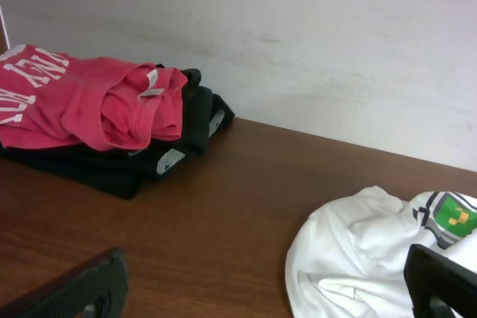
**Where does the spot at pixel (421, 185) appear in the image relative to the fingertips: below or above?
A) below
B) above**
B

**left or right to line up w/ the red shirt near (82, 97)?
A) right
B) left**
B

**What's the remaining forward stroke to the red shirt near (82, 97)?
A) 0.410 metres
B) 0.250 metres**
B

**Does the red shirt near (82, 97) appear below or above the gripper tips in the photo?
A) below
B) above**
B

